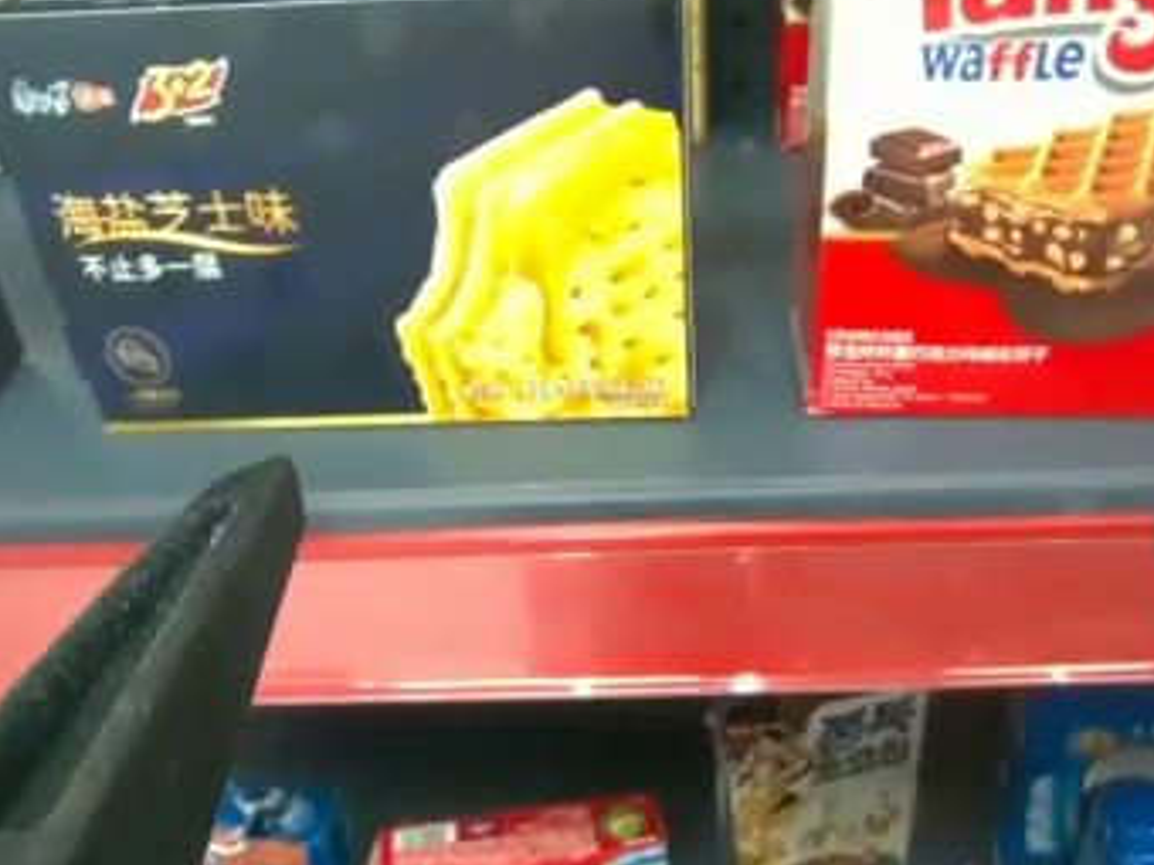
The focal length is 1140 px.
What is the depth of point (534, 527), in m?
0.269
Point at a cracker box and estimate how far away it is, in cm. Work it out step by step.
Location: (358, 201)
Endpoints: (34, 224), (692, 181)
Apparent size = sqrt((692 - 34)^2 + (224 - 181)^2) = 659 px
Actual size: about 15.8 cm
Depth = focal length * actual size / apparent size = 1140 * 15.8 / 659 = 27.3 cm
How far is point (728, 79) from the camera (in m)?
0.475
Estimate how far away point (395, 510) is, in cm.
27.6
